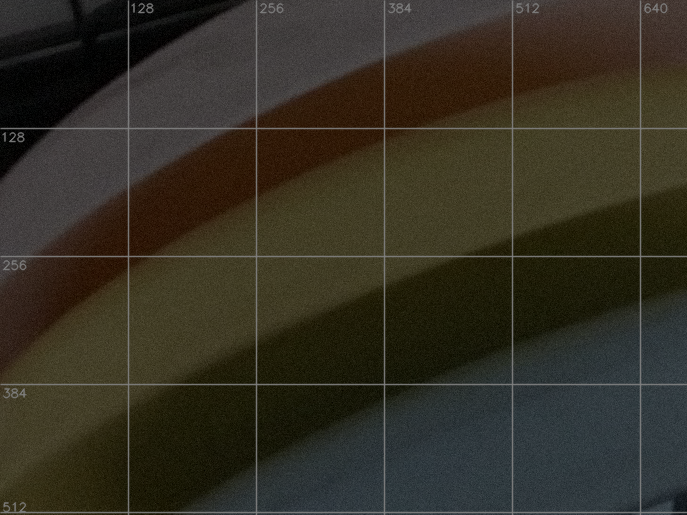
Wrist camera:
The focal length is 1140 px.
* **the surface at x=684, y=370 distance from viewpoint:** 9.2 cm
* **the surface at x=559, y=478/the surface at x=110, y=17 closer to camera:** the surface at x=559, y=478
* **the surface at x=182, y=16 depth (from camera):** 34.1 cm
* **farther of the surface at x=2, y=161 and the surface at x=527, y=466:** the surface at x=2, y=161
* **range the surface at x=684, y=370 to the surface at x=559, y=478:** 1.3 cm
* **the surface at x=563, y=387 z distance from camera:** 9.3 cm
